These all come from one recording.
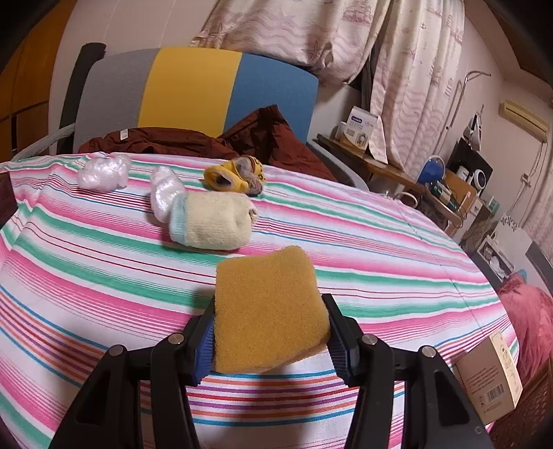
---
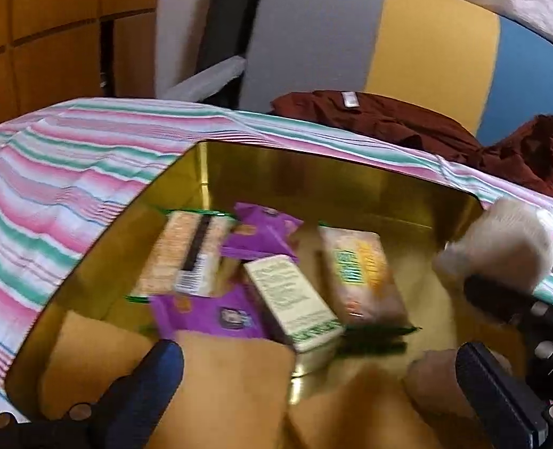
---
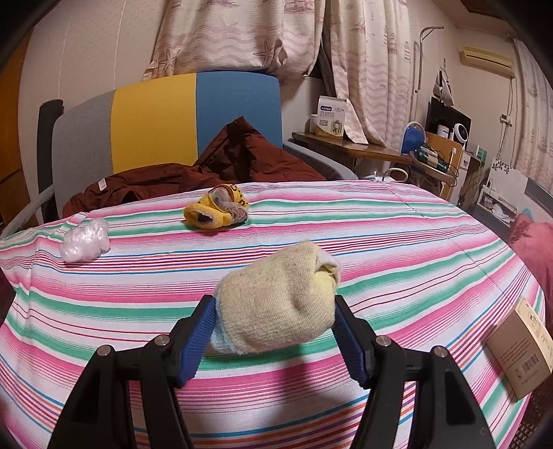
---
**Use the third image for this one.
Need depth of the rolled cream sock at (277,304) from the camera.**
Its depth is about 10.0 centimetres.

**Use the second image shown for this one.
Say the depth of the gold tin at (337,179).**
About 30.3 centimetres.

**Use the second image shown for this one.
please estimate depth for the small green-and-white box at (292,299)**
Somewhere near 18.5 centimetres.

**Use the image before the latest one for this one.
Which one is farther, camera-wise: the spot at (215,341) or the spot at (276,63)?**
The spot at (276,63), by depth.

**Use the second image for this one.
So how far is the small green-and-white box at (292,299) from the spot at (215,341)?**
~6.3 centimetres

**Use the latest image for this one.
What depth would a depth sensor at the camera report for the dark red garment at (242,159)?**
The depth is 69.3 centimetres.

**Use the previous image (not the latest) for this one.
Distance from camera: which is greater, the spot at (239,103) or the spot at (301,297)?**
the spot at (239,103)

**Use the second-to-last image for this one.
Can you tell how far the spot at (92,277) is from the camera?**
It's 18.4 centimetres away.

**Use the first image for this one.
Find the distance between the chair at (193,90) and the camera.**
66.1 centimetres or so.

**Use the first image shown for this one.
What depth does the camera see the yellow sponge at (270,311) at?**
It's roughly 9.7 centimetres from the lens.

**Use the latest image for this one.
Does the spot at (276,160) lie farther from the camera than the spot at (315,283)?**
Yes.

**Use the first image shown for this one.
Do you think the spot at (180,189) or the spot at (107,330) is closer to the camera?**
The spot at (107,330) is nearer the lens.

